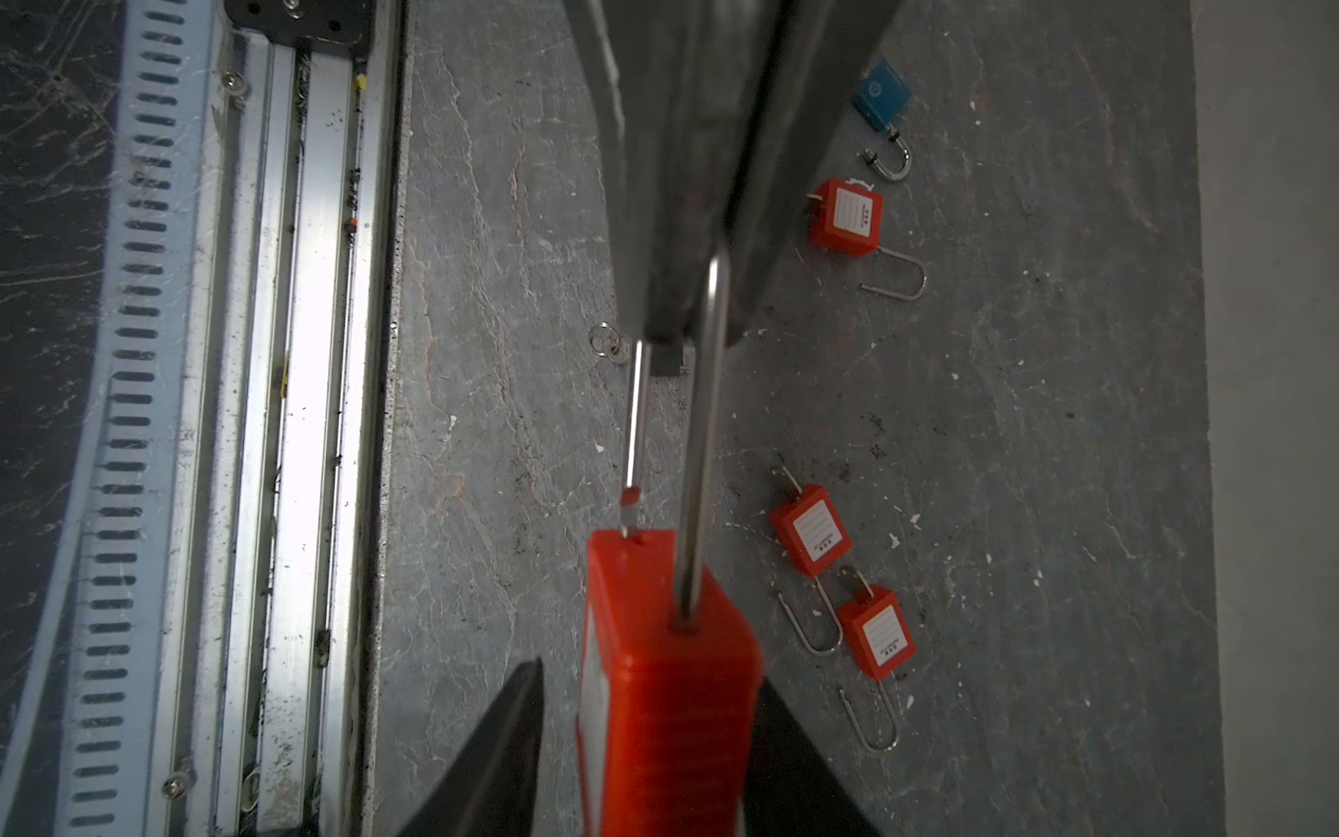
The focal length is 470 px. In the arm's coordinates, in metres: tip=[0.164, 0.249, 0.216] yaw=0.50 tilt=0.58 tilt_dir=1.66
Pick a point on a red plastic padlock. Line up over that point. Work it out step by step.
Red plastic padlock: pixel (881, 640)
Going straight down, the gripper lands at: (634, 687)
Offset right in the image ≈ 0.224 m
Offset up in the image ≈ -0.079 m, after correcting for the viewing angle (in raw pixels, the point is above the landing spot)
Image right, in the arm's axes = (cos(yaw), sin(yaw)) = (cos(0.50), sin(0.50)) = (0.878, 0.479)
Image up, in the arm's axes = (-sin(yaw), cos(yaw)) = (-0.479, 0.878)
Move = offset right · image right + offset up · image up = 0.224 · (0.878, 0.479) + (-0.079) · (-0.479, 0.878) = (0.235, 0.038) m
New position = tip + move = (0.164, 0.249) + (0.235, 0.038) = (0.399, 0.287) m
Distance to move = √(0.235² + 0.038²) = 0.238 m
Lined up already (within 0.02 m)? 0.238 ≥ 0.02, so no
